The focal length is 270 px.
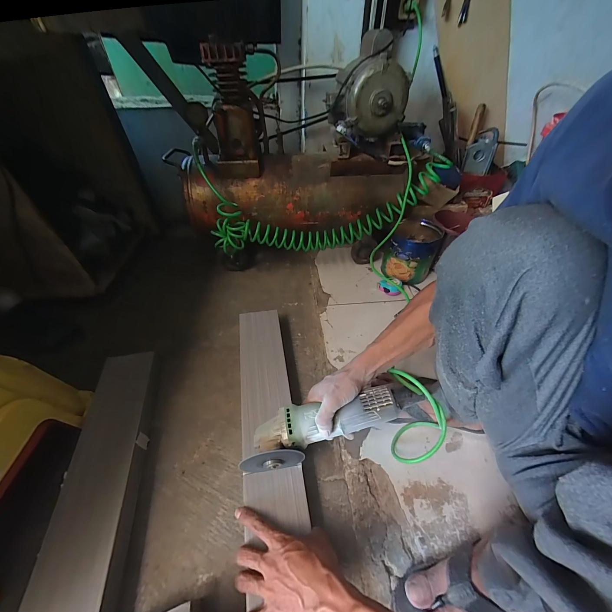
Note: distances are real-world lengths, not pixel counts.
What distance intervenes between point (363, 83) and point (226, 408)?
2.556 feet

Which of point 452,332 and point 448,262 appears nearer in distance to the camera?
point 448,262

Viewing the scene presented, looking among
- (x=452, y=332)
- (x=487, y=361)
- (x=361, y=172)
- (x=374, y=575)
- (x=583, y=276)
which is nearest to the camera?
(x=583, y=276)

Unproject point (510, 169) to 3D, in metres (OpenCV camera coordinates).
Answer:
(0.762, -0.509, 1.010)

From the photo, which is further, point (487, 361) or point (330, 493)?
point (330, 493)

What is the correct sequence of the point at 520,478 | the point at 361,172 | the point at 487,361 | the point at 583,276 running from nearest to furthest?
1. the point at 583,276
2. the point at 487,361
3. the point at 520,478
4. the point at 361,172

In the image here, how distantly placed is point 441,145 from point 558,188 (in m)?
1.047

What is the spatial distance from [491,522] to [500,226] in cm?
49.3

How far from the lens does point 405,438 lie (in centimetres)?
53.9

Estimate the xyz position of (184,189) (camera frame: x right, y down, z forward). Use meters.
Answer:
(-0.331, -0.319, 0.740)

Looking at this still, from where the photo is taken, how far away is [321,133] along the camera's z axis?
832mm

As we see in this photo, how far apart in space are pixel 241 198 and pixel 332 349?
18.92 inches

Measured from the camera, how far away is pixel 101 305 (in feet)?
2.372

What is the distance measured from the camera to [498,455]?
0.417 m

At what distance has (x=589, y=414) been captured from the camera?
11.21 inches

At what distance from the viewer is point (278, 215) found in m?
0.785

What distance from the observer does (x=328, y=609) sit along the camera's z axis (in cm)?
29.3

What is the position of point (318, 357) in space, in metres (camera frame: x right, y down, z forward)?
(0.031, 0.130, 0.680)

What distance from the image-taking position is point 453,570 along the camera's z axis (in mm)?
374

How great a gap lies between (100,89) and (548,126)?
1.448 m

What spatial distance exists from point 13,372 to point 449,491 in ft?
2.467

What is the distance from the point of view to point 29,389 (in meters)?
0.441

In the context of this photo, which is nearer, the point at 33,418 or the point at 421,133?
the point at 33,418
